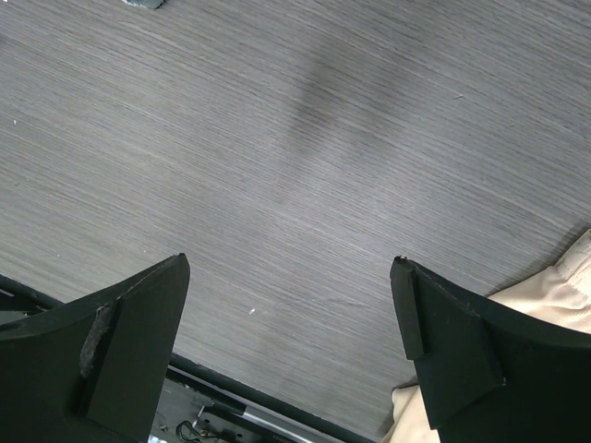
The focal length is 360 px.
Estimate how far the surface at (414, 109) lies from the surface at (262, 66) in the physical scene. Use inches. Tell me briefly.
Answer:
They're about 4.1 in apart.
The surface at (356, 304) is how far from the surface at (264, 89)? Use inches. Tell me briefly.
Answer:
Just about 7.4 in.
Tell me if the surface at (414, 109) is beyond 5.5 in from the camera. Write 1 for yes and 0 for no.
Answer:
1
Would you say the surface at (131, 41) lies more than 5.5 in from where the camera is? Write 1 for yes and 0 for no.
Answer:
1
I need the depth offset of the surface at (356, 304) relative to the surface at (264, 89), please. Use inches. Tell me briefly.
Answer:
Something like 2.5 in.
Estimate how far from the lens the surface at (516, 269) is. Use inches. Tell me briefly.
Answer:
Maybe 10.8 in.
